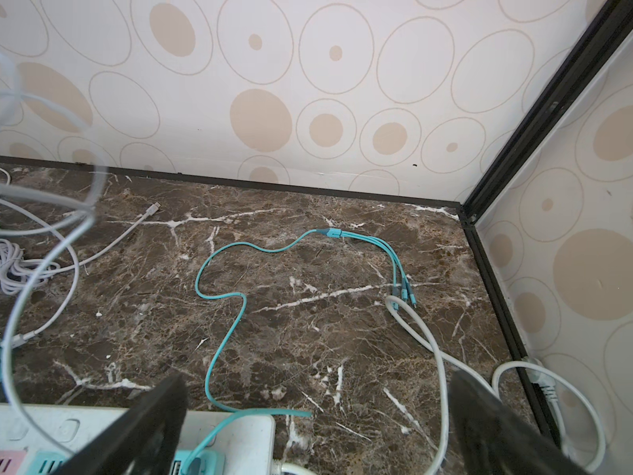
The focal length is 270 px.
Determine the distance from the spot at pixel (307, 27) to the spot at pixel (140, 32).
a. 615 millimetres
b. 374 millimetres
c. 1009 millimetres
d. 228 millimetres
d. 228 millimetres
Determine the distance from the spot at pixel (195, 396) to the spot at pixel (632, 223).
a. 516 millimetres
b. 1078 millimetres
a. 516 millimetres
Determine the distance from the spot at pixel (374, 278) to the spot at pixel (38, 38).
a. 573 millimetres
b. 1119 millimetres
a. 573 millimetres
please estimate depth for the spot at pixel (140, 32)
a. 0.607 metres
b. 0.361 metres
b. 0.361 metres
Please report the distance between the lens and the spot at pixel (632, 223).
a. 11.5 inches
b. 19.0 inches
a. 11.5 inches
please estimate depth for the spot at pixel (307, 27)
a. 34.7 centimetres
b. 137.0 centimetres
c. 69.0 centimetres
a. 34.7 centimetres
